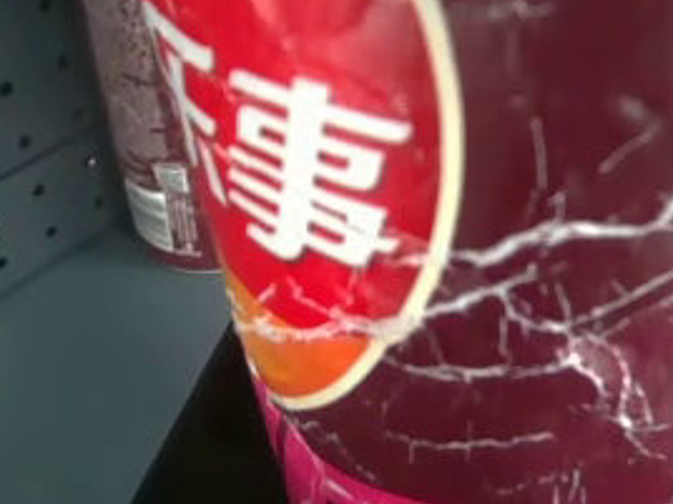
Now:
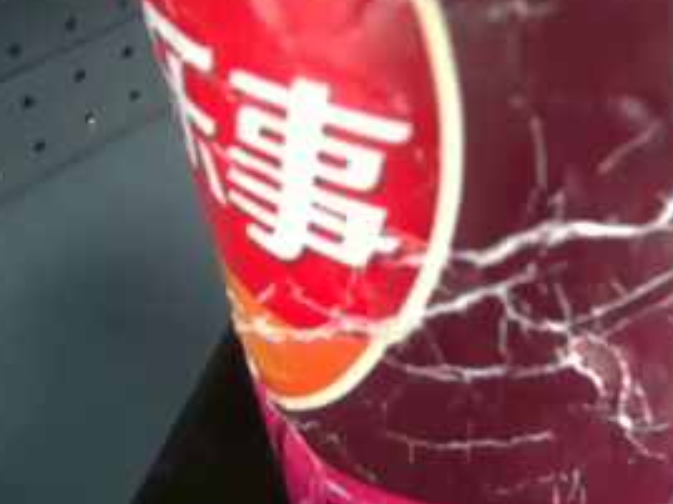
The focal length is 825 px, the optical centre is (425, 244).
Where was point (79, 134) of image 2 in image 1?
[88, 216]
